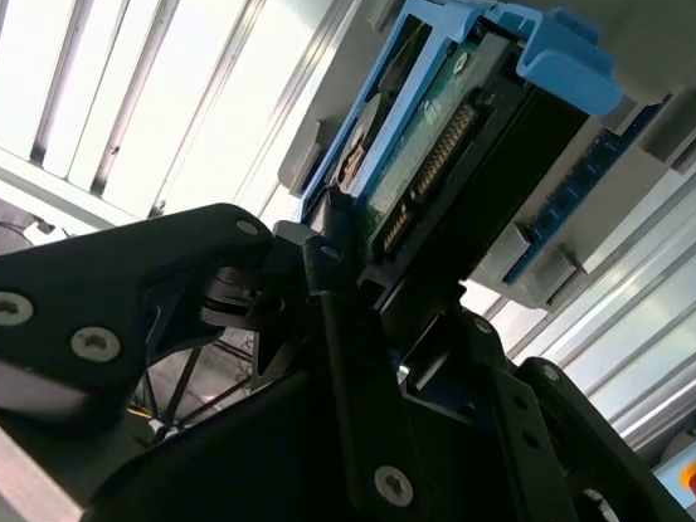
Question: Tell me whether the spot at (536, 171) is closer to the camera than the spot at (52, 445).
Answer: no

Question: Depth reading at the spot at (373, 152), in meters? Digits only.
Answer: 0.16

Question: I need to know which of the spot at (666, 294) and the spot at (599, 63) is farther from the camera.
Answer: spot at (666, 294)

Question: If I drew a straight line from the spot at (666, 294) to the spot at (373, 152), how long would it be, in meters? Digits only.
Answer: 0.30

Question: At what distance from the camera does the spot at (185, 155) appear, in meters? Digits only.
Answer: 0.32

